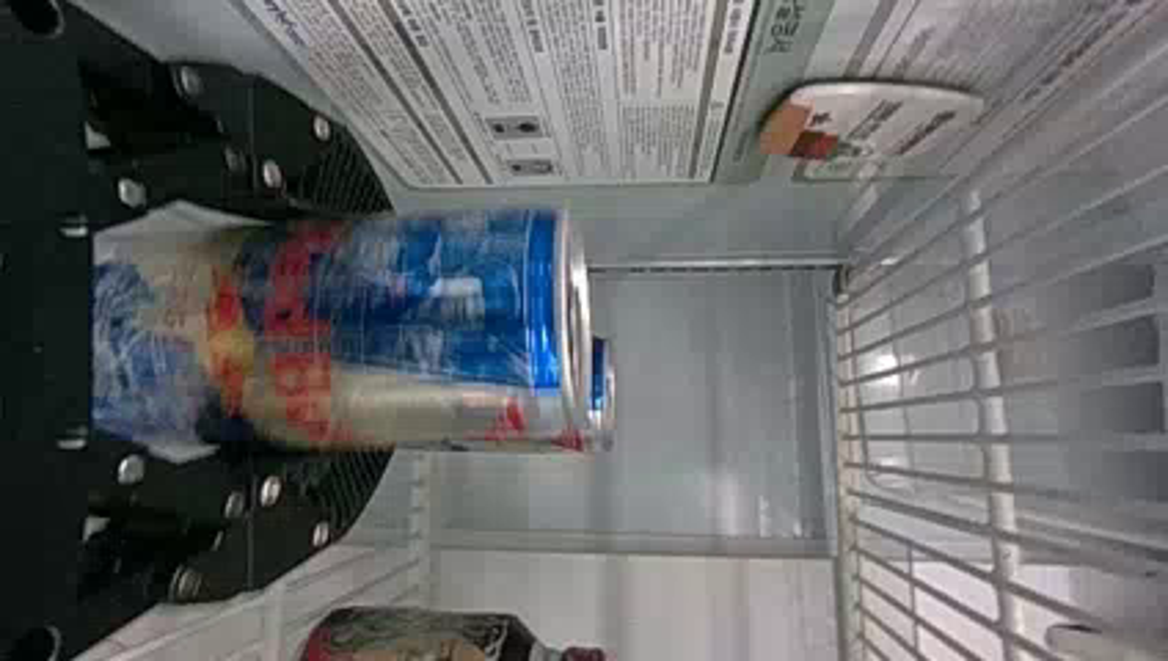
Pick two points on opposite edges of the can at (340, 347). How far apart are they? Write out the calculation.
Physical size ≈ 5.1 cm
Edge pixels: (334, 224), (346, 444)
Apparent size = √((346 − 334)² + (444 − 224)²) = 220 px
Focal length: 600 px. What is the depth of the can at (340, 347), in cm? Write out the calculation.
Distance from the camera = focal length × physical size / apparent size = 600 × 5.1 / 220 = 13.9 cm
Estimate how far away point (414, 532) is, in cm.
39.6
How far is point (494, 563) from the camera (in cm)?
39.8
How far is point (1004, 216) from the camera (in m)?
0.217
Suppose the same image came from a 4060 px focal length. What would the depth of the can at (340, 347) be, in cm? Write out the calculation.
Distance from the camera = focal length × physical size / apparent size = 4060 × 5.1 / 220 = 94.1 cm
